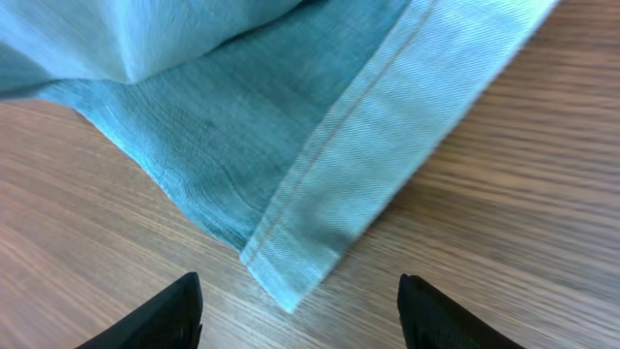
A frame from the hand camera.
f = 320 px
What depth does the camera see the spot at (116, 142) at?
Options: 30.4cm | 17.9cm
17.9cm

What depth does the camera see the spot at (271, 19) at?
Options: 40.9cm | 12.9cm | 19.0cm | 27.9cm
12.9cm

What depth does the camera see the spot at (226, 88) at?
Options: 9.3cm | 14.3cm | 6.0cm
14.3cm

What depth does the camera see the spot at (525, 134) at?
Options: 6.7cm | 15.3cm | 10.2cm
10.2cm

